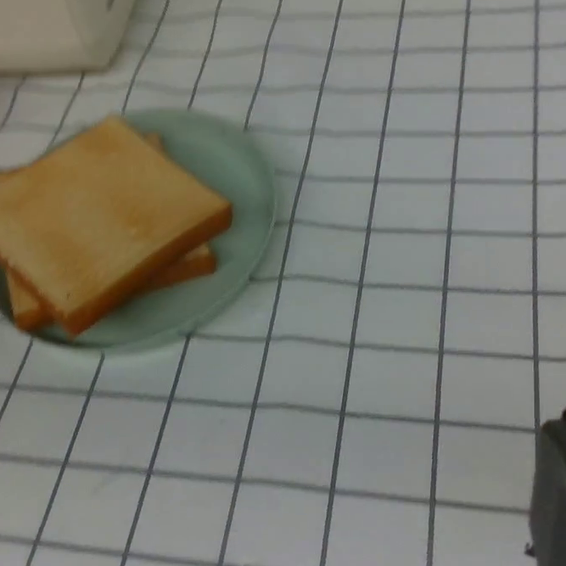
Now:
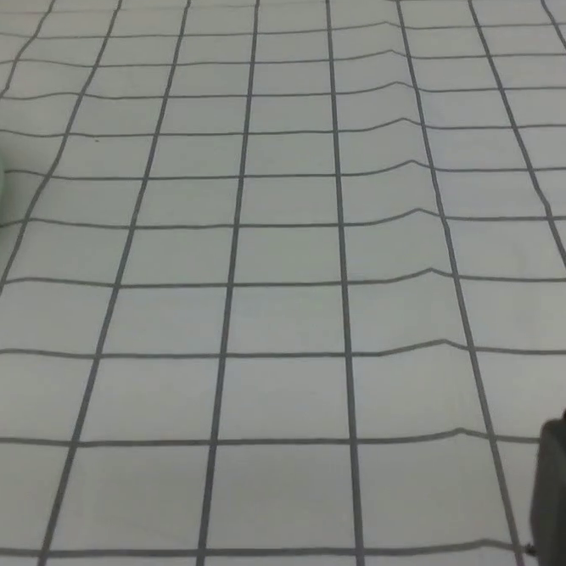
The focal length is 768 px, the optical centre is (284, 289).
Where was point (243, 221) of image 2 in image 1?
[454, 228]
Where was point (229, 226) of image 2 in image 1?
[444, 233]
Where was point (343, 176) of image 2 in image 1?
[539, 184]
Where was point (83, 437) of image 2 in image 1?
[348, 409]
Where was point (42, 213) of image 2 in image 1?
[302, 214]
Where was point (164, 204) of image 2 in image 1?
[392, 209]
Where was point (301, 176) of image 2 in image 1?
[504, 184]
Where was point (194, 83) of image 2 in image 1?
[413, 74]
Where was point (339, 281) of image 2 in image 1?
[531, 291]
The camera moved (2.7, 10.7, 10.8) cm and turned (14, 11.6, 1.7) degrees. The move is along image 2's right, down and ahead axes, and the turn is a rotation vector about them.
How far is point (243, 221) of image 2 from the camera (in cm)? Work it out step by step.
Same point in image 1: (454, 228)
Lens distortion: small
Corrected for the turn = (454, 228) rotated by (-14, -11.6, -1.7) degrees = (297, 414)
Parallax in y = 414 - 221 = 193 px
Pixels from centre = 414 - 289 = 125 px
Depth = (focal length * move down - pixels from centre * move ahead) / parallax = (768 * 10.7 - 125 * 10.8) / 193 = (8217.6 - 1350) / 193 = 6867.6 / 193 = 35.6 cm
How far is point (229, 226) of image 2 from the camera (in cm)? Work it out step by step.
Same point in image 1: (444, 233)
Lens distortion: small
Corrected for the turn = (444, 233) rotated by (-14, -11.6, -1.7) degrees = (288, 419)
Parallax in y = 419 - 226 = 193 px
Pixels from centre = 419 - 289 = 130 px
Depth = (focal length * move down - pixels from centre * move ahead) / parallax = (768 * 10.7 - 130 * 10.8) / 193 = (8217.6 - 1404) / 193 = 6813.6 / 193 = 35.3 cm
